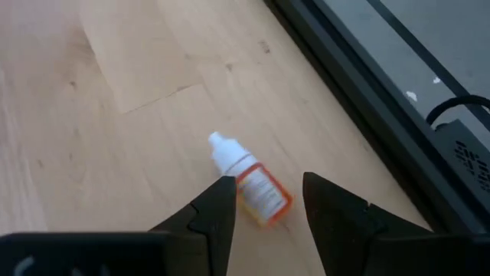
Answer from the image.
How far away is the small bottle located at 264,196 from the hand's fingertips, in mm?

8mm

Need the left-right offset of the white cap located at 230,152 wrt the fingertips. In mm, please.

17mm to the left

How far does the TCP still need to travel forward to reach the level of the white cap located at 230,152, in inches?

0.3in

